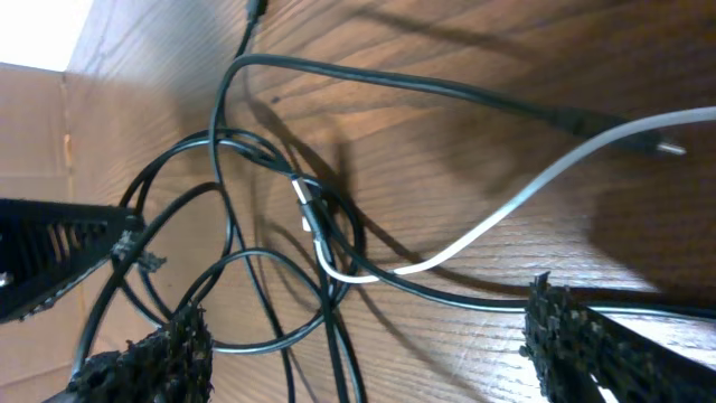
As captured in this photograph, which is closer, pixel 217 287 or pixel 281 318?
pixel 281 318

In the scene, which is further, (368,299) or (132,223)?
(132,223)

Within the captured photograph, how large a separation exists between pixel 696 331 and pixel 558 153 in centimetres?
6.1

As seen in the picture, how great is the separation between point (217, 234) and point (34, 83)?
0.732 m

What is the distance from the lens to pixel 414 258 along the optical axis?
16.2 cm

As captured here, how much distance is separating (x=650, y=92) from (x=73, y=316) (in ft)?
3.068

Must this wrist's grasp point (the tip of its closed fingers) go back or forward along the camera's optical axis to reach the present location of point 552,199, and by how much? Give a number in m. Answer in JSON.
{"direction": "forward", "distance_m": 0.027}

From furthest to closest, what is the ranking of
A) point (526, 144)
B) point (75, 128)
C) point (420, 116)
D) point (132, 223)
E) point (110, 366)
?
1. point (75, 128)
2. point (132, 223)
3. point (420, 116)
4. point (526, 144)
5. point (110, 366)

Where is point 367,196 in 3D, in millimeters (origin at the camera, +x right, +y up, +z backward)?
(6, 2, -180)

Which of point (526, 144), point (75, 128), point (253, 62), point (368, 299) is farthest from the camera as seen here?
point (75, 128)

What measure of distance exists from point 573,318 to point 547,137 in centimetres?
6.2

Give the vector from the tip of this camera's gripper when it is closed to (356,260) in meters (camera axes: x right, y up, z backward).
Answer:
(0.001, 0.005, -0.082)

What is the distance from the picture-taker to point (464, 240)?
0.475ft

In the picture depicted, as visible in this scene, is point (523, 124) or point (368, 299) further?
point (368, 299)

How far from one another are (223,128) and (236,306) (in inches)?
5.36

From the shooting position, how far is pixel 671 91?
0.099 meters

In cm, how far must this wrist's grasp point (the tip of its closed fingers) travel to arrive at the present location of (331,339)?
10.6

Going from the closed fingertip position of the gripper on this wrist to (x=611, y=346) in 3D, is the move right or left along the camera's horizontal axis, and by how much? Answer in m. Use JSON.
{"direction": "right", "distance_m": 0.052}

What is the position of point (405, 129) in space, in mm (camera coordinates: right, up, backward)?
(23, 31, -162)

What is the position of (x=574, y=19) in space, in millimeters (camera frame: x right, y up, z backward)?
(70, 57, -114)

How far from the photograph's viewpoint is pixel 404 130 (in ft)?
0.532

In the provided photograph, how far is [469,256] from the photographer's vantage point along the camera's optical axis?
14.4cm

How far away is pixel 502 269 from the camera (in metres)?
0.135

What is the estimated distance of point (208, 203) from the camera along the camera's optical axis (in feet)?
1.001

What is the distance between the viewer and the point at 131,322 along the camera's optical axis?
0.494m

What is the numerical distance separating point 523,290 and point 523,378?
0.053 meters

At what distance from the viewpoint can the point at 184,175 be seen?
0.338m
